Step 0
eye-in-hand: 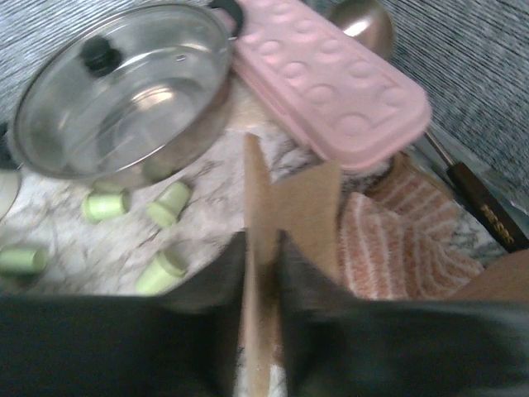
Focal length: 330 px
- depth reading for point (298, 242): 9.8 inches
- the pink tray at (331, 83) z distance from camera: 12.3 inches
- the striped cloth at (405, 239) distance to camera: 8.6 inches
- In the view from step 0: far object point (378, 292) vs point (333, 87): Point (333, 87)
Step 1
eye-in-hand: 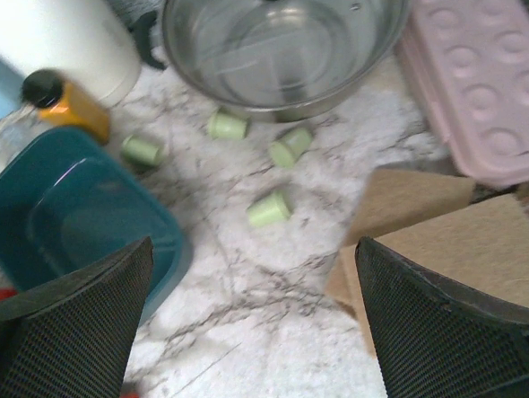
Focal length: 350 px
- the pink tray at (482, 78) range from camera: 13.3 inches
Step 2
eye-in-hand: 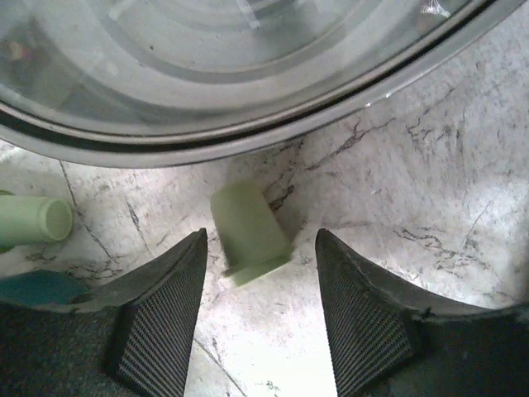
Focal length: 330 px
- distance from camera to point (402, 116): 5.9 inches
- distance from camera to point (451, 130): 5.8 inches
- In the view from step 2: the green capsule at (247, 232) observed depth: 5.5 inches
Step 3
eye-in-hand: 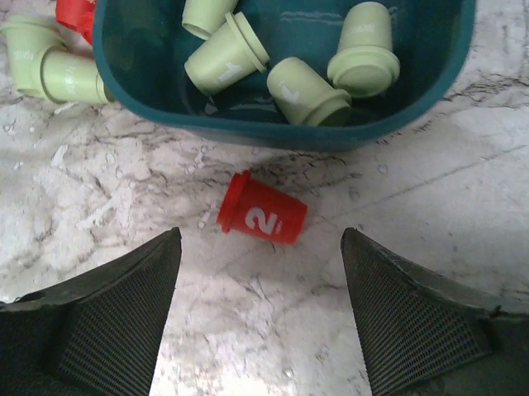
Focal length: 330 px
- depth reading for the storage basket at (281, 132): 5.1 inches
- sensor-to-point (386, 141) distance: 7.4 inches
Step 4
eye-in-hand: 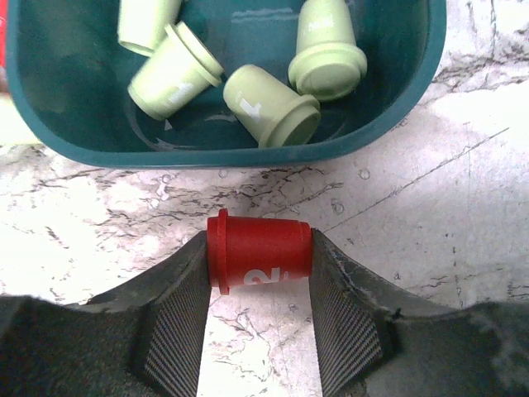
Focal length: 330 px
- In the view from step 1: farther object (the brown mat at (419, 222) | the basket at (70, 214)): The basket
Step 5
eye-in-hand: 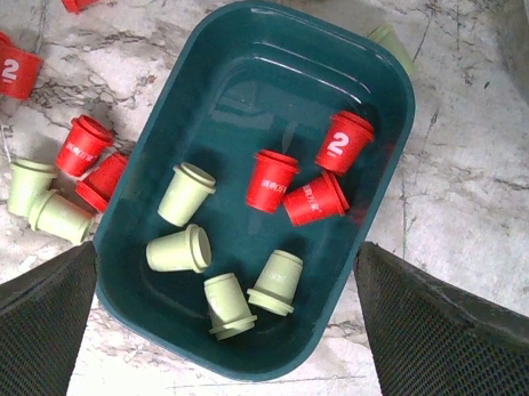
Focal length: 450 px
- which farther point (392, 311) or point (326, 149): Point (326, 149)
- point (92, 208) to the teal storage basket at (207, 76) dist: 5.6 inches
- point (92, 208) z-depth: 14.3 inches
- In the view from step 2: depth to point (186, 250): 4.5 inches
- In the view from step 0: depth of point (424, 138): 13.1 inches
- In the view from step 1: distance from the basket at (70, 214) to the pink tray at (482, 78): 19.0 inches
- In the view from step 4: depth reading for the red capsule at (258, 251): 5.1 inches
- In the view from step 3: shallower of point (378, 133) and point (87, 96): Point (378, 133)
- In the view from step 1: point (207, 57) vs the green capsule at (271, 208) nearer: The green capsule at (271, 208)
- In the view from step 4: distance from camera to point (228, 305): 6.8 inches
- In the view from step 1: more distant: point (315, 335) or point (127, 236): Point (127, 236)
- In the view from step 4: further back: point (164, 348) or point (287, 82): Point (287, 82)
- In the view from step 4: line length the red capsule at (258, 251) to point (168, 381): 2.3 inches
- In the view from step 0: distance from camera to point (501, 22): 10.3 inches
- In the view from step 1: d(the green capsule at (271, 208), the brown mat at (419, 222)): 5.6 inches
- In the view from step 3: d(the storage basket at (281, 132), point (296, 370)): 5.2 inches
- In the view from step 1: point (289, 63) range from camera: 17.8 inches
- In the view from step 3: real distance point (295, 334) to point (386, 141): 4.8 inches
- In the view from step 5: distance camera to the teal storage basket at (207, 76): 14.0 inches
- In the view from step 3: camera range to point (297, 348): 7.1 inches
